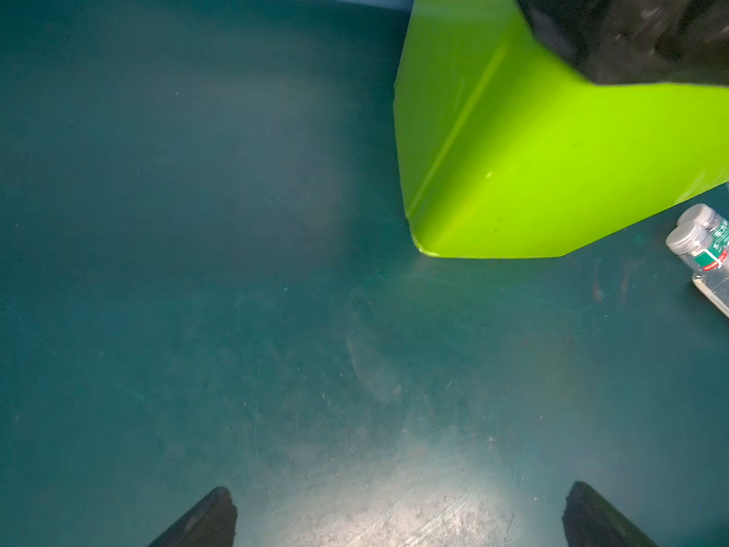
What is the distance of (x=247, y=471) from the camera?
28.8cm

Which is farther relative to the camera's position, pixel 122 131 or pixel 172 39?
pixel 172 39

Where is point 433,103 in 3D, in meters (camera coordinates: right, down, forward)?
(0.060, -0.132, 0.287)

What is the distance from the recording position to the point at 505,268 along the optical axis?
15.32 inches

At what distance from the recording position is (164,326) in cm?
31.1

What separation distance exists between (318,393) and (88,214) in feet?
0.833

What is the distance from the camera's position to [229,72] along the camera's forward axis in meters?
0.395

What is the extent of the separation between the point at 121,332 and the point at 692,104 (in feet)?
1.379

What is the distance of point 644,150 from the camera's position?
0.193 meters

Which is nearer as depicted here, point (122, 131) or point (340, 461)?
point (340, 461)

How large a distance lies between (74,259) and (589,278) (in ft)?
1.814

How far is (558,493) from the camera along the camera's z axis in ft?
1.068

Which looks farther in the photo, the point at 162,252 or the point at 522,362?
the point at 522,362

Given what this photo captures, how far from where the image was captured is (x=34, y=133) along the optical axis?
34.2 centimetres

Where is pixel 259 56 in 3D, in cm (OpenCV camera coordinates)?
(-11.4, -22.4, 40.8)

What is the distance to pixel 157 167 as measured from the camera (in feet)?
1.154

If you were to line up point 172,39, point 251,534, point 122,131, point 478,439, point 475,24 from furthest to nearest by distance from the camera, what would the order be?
1. point 172,39
2. point 122,131
3. point 478,439
4. point 251,534
5. point 475,24

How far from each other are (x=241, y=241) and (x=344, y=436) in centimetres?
20.4

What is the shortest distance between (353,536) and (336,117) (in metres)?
0.408

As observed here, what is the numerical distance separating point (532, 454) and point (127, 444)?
0.385 metres

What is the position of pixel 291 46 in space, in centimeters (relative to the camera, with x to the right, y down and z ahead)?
(-8.1, -24.4, 42.0)

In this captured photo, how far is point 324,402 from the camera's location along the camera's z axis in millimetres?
314

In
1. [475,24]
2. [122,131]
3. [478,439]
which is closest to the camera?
[475,24]
